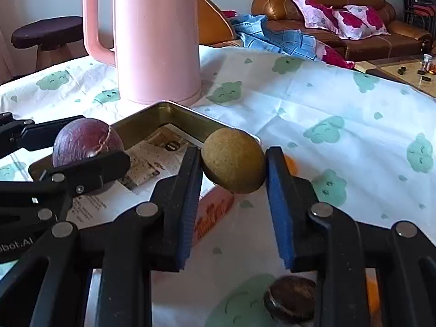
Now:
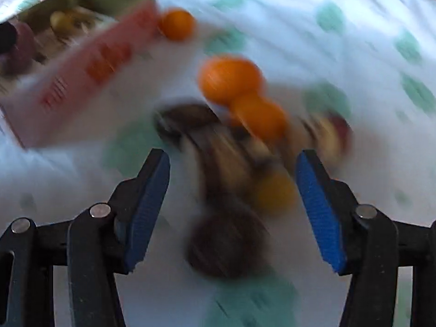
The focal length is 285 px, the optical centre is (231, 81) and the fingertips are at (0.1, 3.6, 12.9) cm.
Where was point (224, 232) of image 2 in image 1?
out of view
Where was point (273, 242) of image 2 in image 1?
out of view
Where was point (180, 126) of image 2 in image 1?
[293, 312]
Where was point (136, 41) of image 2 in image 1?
[239, 193]
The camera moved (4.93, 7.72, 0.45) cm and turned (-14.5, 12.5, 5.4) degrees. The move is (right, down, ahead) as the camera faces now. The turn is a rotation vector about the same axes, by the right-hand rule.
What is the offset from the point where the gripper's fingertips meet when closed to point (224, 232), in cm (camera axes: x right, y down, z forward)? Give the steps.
Same point in image 1: out of view, so can't triangulate
Estimated depth ≈ 12.0 cm
Right of the camera ≈ -0.3 cm
Down from the camera ≈ 7.1 cm
Offset = (right, down, depth) - fingertips = (-0.3, 7.1, 12.0) - (0.1, 3.6, 12.9) = (-0.4, 3.5, -0.9) cm
Is that point where the fingertips would close? no
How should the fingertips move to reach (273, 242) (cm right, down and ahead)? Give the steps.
Same point in image 1: out of view, so can't triangulate
Estimated depth ≈ 13.8 cm
Right of the camera ≈ 2.3 cm
Down from the camera ≈ 8.9 cm
Offset = (right, down, depth) - fingertips = (2.3, 8.9, 13.8) - (0.1, 3.6, 12.9) = (2.2, 5.3, 0.9) cm
Is that point where the fingertips would close? no
